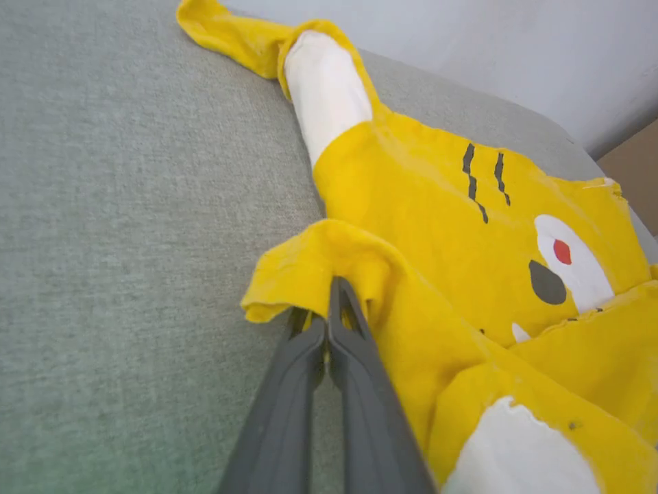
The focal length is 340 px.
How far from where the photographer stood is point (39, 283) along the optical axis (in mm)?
95

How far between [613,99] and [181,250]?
3.395 ft

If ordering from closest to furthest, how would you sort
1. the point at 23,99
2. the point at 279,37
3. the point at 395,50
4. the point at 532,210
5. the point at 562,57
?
the point at 23,99 < the point at 279,37 < the point at 532,210 < the point at 395,50 < the point at 562,57

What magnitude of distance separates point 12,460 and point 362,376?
0.083 metres

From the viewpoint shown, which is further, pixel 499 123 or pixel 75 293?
pixel 499 123

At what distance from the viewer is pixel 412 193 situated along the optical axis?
15.9 cm

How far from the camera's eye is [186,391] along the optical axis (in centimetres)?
9.7

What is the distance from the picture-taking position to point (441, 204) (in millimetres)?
169

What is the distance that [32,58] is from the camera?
0.446 ft

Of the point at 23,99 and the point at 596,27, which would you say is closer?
the point at 23,99

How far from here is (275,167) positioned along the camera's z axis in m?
0.155

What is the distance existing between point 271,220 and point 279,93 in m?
0.090

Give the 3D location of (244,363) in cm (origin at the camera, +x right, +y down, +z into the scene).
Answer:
(-2.6, 3.6, 10.7)

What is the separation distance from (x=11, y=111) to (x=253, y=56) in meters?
0.113

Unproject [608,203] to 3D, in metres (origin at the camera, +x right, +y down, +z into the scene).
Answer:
(0.256, -0.040, 0.295)

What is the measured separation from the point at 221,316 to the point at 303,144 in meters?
0.099

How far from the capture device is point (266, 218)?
0.454 ft

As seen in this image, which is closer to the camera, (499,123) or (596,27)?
(499,123)

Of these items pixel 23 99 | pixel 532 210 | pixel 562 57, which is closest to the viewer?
pixel 23 99

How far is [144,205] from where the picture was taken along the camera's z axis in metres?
0.120

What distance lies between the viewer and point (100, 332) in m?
0.095

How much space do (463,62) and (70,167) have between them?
23.65 inches

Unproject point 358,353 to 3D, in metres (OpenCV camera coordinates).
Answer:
(0.006, 0.022, 0.072)
